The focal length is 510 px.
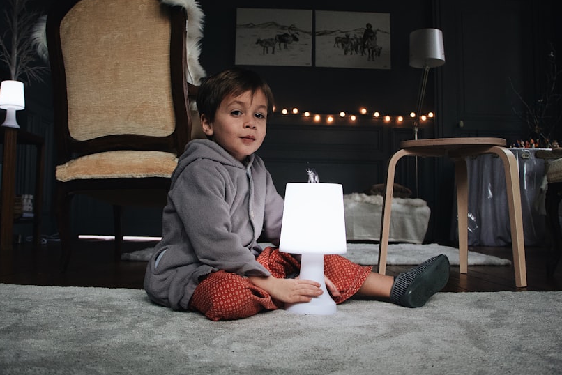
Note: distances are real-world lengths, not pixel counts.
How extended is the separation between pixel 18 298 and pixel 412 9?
14.7ft

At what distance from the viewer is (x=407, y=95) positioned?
4.76m

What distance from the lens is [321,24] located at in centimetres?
472

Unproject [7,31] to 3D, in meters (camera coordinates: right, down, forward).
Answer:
(-1.81, -1.04, 3.26)

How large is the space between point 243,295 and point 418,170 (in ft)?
12.6

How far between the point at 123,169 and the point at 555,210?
1.66 meters

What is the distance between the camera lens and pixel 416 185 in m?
4.53

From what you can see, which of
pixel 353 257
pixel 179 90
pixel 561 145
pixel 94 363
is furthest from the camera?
pixel 561 145

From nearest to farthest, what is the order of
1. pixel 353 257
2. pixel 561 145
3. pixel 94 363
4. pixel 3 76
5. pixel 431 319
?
pixel 94 363, pixel 431 319, pixel 353 257, pixel 3 76, pixel 561 145

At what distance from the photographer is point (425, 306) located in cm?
125

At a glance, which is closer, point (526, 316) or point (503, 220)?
point (526, 316)

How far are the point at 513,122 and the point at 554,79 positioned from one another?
487 mm

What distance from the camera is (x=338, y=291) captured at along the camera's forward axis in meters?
1.28

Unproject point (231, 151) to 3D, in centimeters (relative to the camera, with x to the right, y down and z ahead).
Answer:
(-13, -9, 129)

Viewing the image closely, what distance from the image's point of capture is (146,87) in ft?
5.72

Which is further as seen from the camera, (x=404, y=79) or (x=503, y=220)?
(x=404, y=79)

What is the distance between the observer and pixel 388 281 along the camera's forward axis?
132 cm

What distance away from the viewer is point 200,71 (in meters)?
2.02

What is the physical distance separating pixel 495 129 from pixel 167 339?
4.44 metres

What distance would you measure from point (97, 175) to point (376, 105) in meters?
3.44

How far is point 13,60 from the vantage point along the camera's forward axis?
10.2 feet

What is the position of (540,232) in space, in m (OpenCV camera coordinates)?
(1.86, 0.32, 3.75)
